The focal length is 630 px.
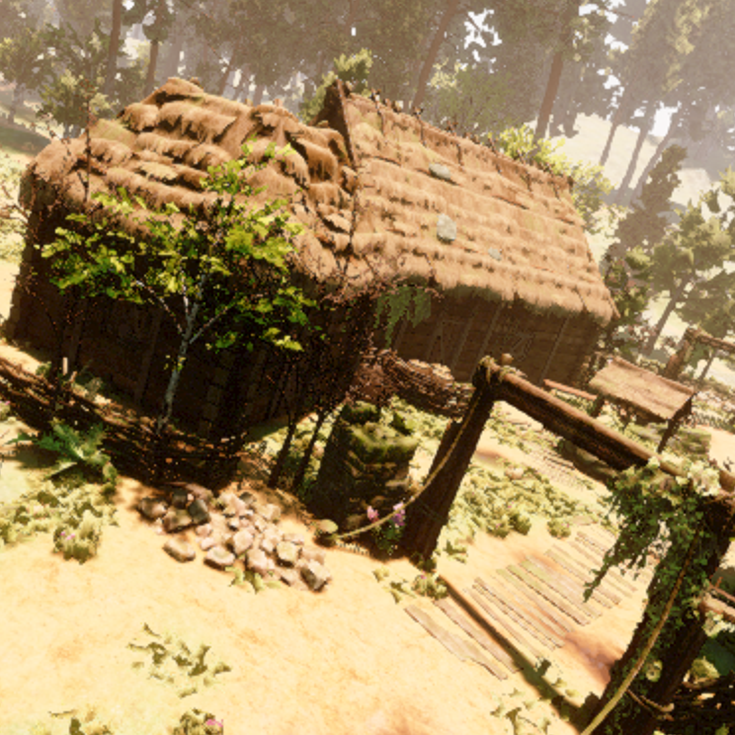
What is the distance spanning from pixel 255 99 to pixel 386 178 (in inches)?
2535

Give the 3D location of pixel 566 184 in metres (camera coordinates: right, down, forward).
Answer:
(8.17, -7.76, 27.38)

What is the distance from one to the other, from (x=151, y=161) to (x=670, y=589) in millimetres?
11310

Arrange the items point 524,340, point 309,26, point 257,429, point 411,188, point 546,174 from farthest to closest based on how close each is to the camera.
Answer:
1. point 309,26
2. point 546,174
3. point 524,340
4. point 411,188
5. point 257,429

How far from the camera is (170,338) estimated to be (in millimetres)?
12469

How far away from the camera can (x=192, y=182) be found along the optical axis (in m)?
11.9

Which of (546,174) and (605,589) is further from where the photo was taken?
(546,174)

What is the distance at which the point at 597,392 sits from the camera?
57.9 ft

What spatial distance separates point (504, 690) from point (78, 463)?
7.02 m

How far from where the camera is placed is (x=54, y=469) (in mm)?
9210

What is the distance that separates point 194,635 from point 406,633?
10.0ft

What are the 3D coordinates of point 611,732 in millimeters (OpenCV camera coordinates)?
(2908, 4423, 8443)

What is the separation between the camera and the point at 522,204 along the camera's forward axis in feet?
78.8

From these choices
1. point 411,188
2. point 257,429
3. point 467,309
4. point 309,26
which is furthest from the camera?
point 309,26

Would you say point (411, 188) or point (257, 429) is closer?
point (257, 429)

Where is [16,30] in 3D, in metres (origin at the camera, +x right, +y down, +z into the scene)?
(-39.83, -38.34, 65.39)

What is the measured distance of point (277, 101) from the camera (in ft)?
41.8

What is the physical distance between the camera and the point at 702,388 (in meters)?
36.2

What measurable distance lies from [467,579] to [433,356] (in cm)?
1109

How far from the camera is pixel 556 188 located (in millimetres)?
26409

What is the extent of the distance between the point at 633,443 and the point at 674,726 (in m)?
3.84

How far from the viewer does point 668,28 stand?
8223 cm

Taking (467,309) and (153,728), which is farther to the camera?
(467,309)
